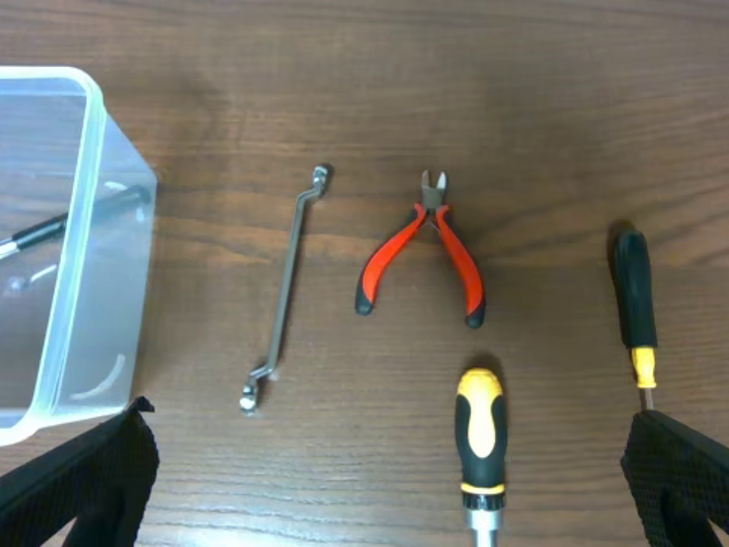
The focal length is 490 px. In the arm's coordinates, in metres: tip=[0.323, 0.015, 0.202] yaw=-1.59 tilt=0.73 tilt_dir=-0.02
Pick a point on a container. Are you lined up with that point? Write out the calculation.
Container: pixel (23, 325)
Going straight down, the gripper lands at: (385, 434)
Error right in the image: about -0.232 m
Error up in the image: about 0.063 m
Image right, in the arm's axes = (cos(yaw), sin(yaw)) = (cos(-1.59), sin(-1.59)) = (-0.019, -1.000)
Image up, in the arm's axes = (-sin(yaw), cos(yaw)) = (1.000, -0.019)
Move = error right * image right + error up * image up = -0.232 * (-0.019, -1.000) + 0.063 * (1.000, -0.019) = (0.067, 0.231) m
New position = tip + move = (0.323, 0.015) + (0.067, 0.231) = (0.390, 0.246) m
Length of the move = sqrt(0.067^2 + 0.231^2) = 0.241 m
Lined up (within 0.02 m)? 0.241 >= 0.02, so no
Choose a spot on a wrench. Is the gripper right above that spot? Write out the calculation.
Wrench: pixel (263, 371)
Going straight down, the gripper lands at: (385, 434)
Error right in the image: about -0.075 m
Error up in the image: about 0.036 m
Image right, in the arm's axes = (cos(yaw), sin(yaw)) = (cos(-1.59), sin(-1.59)) = (-0.019, -1.000)
Image up, in the arm's axes = (-sin(yaw), cos(yaw)) = (1.000, -0.019)
Move = error right * image right + error up * image up = -0.075 * (-0.019, -1.000) + 0.036 * (1.000, -0.019) = (0.037, 0.074) m
New position = tip + move = (0.323, 0.015) + (0.037, 0.074) = (0.360, 0.089) m
Length of the move = sqrt(0.037^2 + 0.074^2) = 0.083 m
Lined up (within 0.02 m)? 0.083 >= 0.02, so no
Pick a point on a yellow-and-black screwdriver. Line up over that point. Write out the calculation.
Yellow-and-black screwdriver: pixel (479, 407)
Going straight down, the gripper lands at: (385, 434)
Error right in the image: about 0.052 m
Error up in the image: about 0.014 m
Image right, in the arm's axes = (cos(yaw), sin(yaw)) = (cos(-1.59), sin(-1.59)) = (-0.019, -1.000)
Image up, in the arm's axes = (-sin(yaw), cos(yaw)) = (1.000, -0.019)
Move = error right * image right + error up * image up = 0.052 * (-0.019, -1.000) + 0.014 * (1.000, -0.019) = (0.013, -0.052) m
New position = tip + move = (0.323, 0.015) + (0.013, -0.052) = (0.336, -0.037) m
Length of the move = sqrt(0.013^2 + (-0.052)^2) = 0.054 m
Lined up before moving (within 0.02 m)? 0.054 >= 0.02, so no
